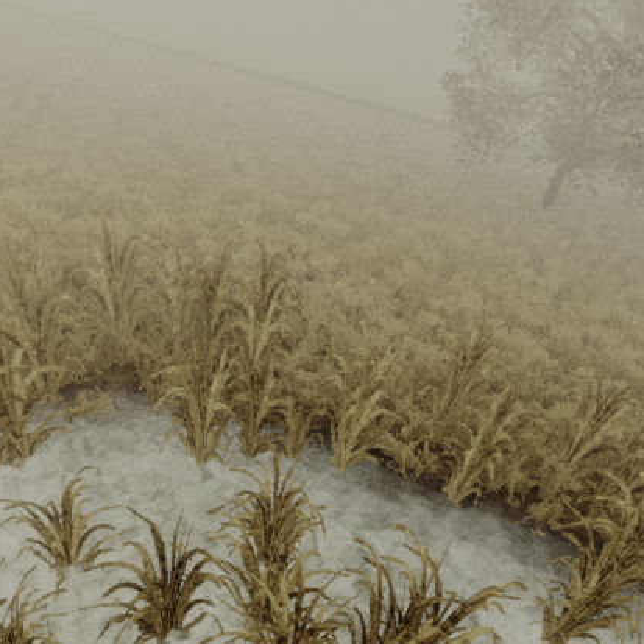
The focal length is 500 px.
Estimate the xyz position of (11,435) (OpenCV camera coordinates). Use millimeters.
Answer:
(-2657, 1002, 4348)

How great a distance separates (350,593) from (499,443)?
217 cm

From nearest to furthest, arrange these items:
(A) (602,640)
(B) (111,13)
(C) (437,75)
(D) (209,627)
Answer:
(D) (209,627) < (A) (602,640) < (B) (111,13) < (C) (437,75)

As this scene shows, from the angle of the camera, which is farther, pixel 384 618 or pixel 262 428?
pixel 262 428

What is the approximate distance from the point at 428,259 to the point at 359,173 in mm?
5626

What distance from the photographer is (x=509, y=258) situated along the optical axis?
12816 mm

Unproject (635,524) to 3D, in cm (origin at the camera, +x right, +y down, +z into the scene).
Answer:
(270, 175, 400)

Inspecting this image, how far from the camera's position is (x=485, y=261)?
12.3m

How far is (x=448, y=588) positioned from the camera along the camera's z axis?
4.65 meters

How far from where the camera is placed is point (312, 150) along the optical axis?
18110mm

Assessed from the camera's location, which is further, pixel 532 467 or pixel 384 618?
pixel 532 467

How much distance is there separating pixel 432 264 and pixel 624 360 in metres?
4.49

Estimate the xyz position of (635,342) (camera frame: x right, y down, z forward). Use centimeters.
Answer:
(639, 45, 985)

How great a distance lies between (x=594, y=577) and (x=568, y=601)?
0.29m

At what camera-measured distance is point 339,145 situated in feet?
63.5

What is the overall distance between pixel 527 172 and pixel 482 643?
1035 inches

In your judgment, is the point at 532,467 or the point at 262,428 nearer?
the point at 262,428

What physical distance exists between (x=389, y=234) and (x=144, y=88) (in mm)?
14105

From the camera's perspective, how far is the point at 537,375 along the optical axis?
706 centimetres

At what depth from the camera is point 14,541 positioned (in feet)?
14.5

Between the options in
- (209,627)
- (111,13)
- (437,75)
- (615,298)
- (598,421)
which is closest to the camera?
(209,627)

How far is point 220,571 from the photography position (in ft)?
14.8
